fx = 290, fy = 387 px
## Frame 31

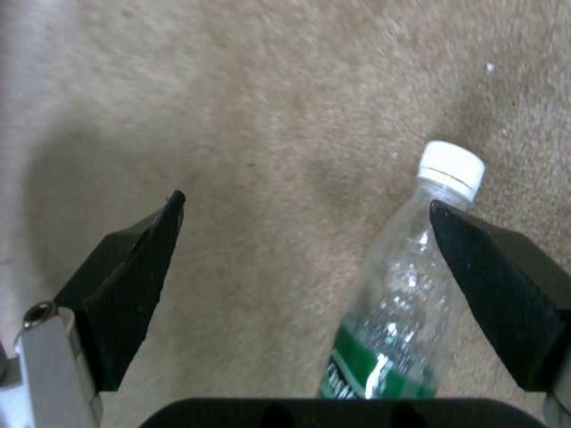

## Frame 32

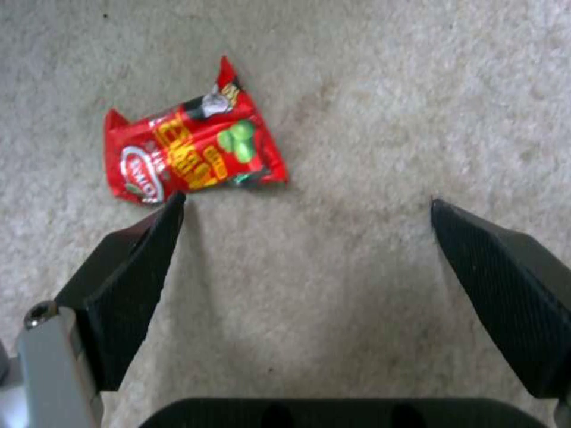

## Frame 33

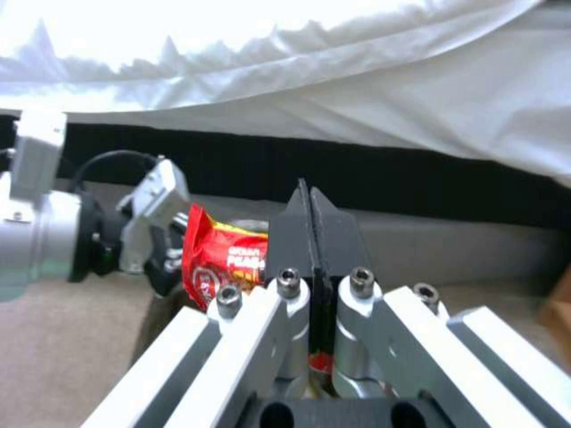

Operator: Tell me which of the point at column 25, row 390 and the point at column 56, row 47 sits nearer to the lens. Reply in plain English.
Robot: That would be the point at column 56, row 47.
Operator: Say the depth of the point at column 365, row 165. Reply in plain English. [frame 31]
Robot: The point at column 365, row 165 sits about 17.1cm away.
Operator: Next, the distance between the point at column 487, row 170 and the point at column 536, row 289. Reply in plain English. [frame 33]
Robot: It's about 33.6cm.
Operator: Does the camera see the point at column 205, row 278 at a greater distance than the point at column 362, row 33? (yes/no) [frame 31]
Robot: yes
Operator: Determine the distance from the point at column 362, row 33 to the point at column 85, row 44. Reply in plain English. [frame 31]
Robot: 23.1cm
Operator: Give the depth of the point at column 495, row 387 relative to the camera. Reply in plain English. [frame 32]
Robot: That's 11.9cm.
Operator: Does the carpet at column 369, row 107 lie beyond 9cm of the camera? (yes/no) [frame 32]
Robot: yes
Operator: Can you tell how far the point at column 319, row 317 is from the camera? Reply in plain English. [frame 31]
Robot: Somewhere near 18.1cm.
